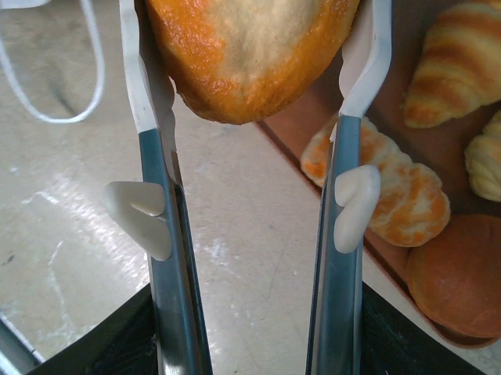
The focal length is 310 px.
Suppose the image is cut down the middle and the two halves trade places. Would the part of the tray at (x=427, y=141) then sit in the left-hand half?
Yes.
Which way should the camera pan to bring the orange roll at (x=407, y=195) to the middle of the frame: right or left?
Right.
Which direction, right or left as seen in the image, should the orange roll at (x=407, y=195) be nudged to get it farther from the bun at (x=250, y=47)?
Right.
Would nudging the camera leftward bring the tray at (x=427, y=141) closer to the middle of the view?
No.
